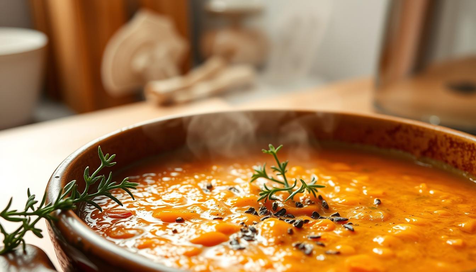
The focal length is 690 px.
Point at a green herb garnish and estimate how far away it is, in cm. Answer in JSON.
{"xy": [284, 182], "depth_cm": 37.2}
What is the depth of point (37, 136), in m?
0.54
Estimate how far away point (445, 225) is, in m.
0.33
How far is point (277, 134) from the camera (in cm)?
43.0
